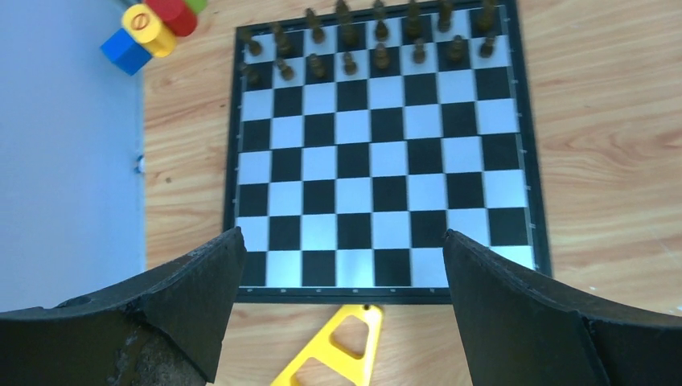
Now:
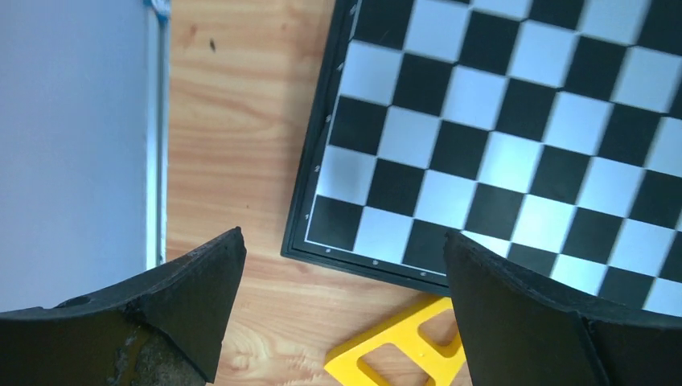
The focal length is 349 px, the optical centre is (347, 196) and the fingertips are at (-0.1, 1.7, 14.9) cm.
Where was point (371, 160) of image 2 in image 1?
[265, 219]
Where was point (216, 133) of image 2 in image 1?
[174, 232]
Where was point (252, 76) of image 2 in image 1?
[192, 191]
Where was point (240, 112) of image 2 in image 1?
[188, 215]
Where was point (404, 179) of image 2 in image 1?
[288, 226]
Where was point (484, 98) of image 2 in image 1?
[325, 161]
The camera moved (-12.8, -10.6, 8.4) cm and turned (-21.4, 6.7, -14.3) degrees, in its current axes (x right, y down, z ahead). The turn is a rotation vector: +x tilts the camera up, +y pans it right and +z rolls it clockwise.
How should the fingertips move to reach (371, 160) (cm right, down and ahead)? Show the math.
Match in image 1: (265, 219)
Lens distortion: small
Corrected for the turn = (265, 219) rotated by (21.4, -6.7, 14.3) degrees = (228, 55)
Disparity in x = 228 − 371 = -143 px
Pixels from centre = 228 − 347 = -119 px
Depth = (focal length × move right − pixels from centre × move ahead) ÷ disparity = (349 × (-12.8) − (-119) × 8.4) ÷ (-143) = (-4467.2 − (-999.6)) ÷ (-143) = -3467.6 ÷ (-143) = 24.2 cm
Right of the camera = (x − centre x) × depth ÷ focal length = (371 − 347) × 24.2 ÷ 349 = 1.7 cm
Down from the camera = (y − centre y) × depth ÷ focal length = (160 − 196) × 24.2 ÷ 349 = -2.5 cm
From the fingertips = (right, down, depth) − fingertips = (1.7, -2.5, 24.2) − (-0.1, 1.7, 14.9) = (1.8, -4.2, 9.3) cm
Between the fingers? no
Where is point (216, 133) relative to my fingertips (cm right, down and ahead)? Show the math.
Match in image 1: (174, 232)
Lens distortion: small
Corrected for the turn = (174, 232) rotated by (21.4, -6.7, 14.3) degrees = (121, 42)
Disparity in x = 121 − 216 = -95 px
Pixels from centre = 121 − 347 = -226 px
Depth = (focal length × move right − pixels from centre × move ahead) ÷ disparity = (349 × (-12.8) − (-226) × 8.4) ÷ (-95) = (-4467.2 − (-1898.4)) ÷ (-95) = -2568.8 ÷ (-95) = 27.0 cm
Right of the camera = (x − centre x) × depth ÷ focal length = (216 − 347) × 27.0 ÷ 349 = -10.1 cm
Down from the camera = (y − centre y) × depth ÷ focal length = (133 − 196) × 27.0 ÷ 349 = -4.9 cm
From the fingertips = (right, down, depth) − fingertips = (-10.1, -4.9, 27.0) − (-0.1, 1.7, 14.9) = (-10.0, -6.6, 12.1) cm
Between the fingers? no
